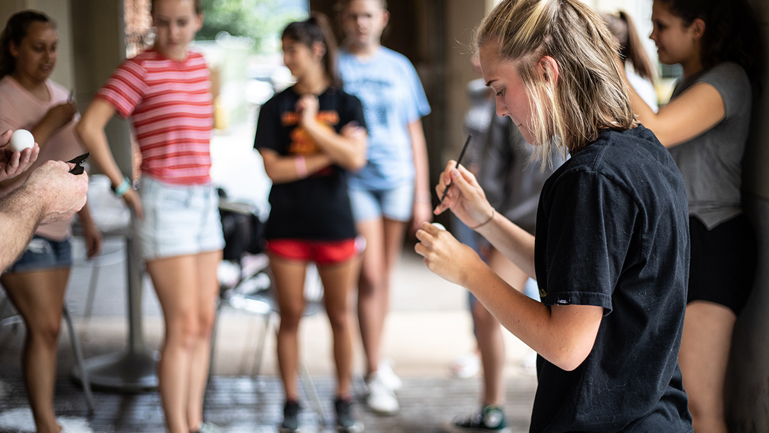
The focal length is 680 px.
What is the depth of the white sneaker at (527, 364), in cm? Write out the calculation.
Edges: (530, 350), (530, 375)
Real size parallel to the image plane ≈ 13.4 cm
Size in the image = 375 − 350 = 25 px
Distance = focal length × real size / size in the image = 680 × 13.4 / 25 = 364.5 cm
